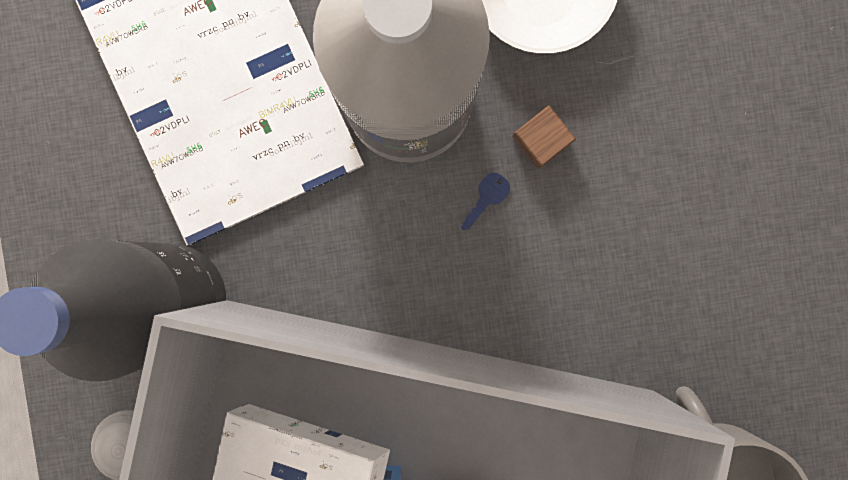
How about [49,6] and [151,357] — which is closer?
[151,357]

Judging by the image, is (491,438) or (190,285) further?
(491,438)

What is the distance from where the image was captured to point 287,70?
2.678 ft

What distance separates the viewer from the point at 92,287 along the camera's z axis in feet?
1.94

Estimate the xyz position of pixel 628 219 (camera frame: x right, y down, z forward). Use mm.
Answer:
(141, -14, 825)

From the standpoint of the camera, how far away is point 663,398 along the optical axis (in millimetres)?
769

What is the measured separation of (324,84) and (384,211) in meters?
0.10

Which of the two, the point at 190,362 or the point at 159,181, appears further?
the point at 159,181

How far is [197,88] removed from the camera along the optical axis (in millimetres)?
816

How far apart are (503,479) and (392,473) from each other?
0.08 m

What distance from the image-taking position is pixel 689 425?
2.036ft

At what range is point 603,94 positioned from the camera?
826 mm

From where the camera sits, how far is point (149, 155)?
81.6cm

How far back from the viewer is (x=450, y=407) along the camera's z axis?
820 mm

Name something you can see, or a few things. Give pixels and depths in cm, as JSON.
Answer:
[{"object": "key", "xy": [488, 196], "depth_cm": 82.2}, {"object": "bottle", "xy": [403, 70], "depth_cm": 55.5}]

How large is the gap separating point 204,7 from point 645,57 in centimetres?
30.5

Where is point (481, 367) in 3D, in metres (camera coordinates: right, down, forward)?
(0.034, 0.076, 0.711)

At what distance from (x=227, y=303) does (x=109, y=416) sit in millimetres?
109
